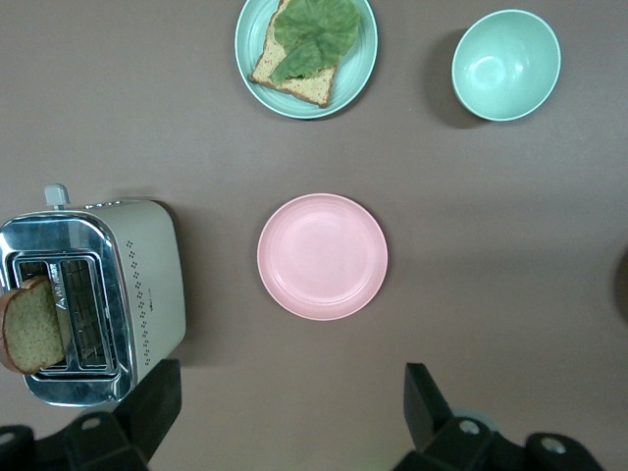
Width of the pink plate at (323, 256) please. I need it in m. 0.201 meters
Estimate depth: the pink plate at (323, 256). I need it in m. 0.599 meters
